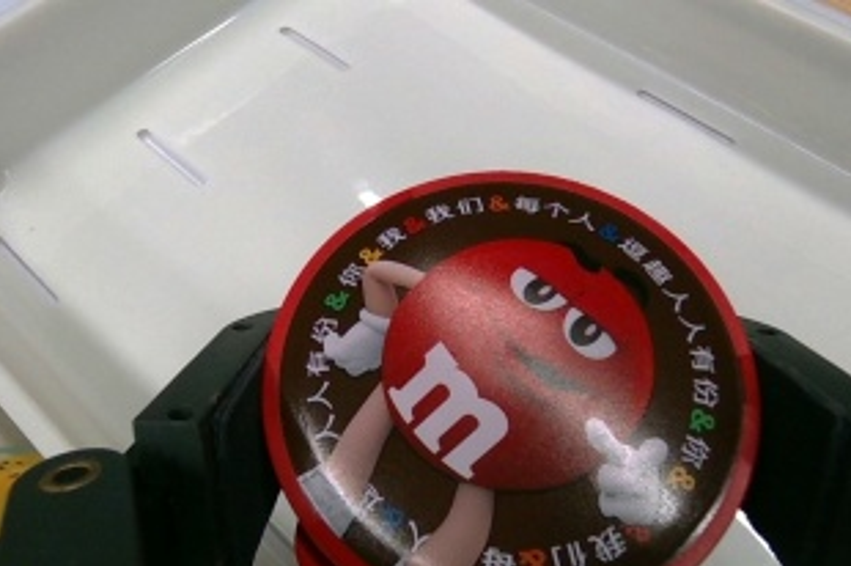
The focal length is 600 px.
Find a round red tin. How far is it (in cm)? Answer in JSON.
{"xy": [506, 399], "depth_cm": 7.9}
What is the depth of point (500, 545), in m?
0.07
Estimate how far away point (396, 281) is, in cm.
8.6
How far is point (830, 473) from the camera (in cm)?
7.2
